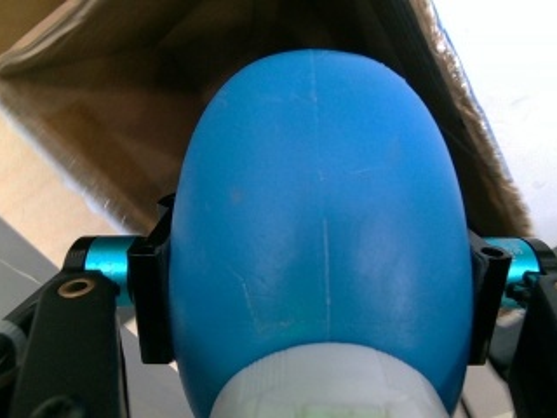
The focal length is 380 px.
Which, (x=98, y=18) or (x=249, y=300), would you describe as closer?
(x=249, y=300)

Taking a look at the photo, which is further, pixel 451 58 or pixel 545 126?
pixel 545 126

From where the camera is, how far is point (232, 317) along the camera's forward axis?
69 millimetres

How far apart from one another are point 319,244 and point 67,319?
46 mm

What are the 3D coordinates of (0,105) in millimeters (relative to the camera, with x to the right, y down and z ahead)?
(-69, -26, 91)

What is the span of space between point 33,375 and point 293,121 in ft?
0.198

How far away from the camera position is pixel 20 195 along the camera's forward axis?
29.7cm

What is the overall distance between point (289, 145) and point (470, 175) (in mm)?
74

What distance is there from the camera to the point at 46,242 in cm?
31.5

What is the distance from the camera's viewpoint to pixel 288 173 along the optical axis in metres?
0.072

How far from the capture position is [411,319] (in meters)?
0.069

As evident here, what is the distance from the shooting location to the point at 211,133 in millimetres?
78

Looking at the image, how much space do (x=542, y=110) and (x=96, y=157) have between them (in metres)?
0.278

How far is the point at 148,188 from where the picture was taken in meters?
0.111

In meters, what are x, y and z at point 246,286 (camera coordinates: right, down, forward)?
(-0.006, 0.014, 0.069)

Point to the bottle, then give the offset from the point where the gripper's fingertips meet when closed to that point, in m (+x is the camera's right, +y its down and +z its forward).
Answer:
[317,227], offset (0.001, -0.004, -0.044)

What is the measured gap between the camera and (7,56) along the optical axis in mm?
86

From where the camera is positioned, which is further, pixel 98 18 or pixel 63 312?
pixel 98 18
